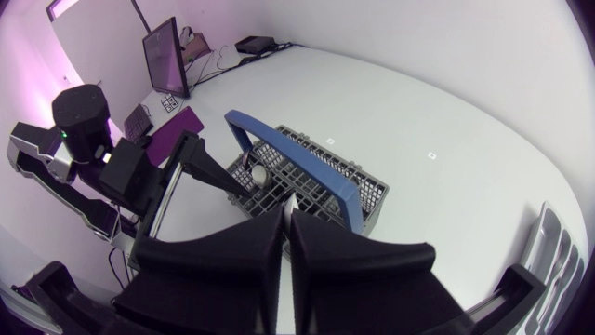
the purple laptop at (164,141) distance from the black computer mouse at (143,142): 4 inches
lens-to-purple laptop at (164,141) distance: 27 inches
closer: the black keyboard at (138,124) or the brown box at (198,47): The black keyboard
